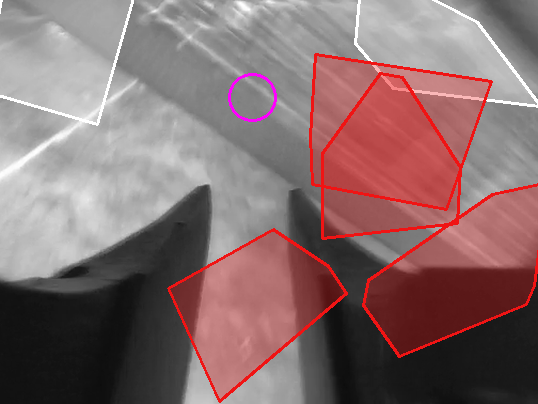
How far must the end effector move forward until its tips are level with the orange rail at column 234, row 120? Approximately 5.4 cm
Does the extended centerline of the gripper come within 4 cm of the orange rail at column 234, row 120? Yes
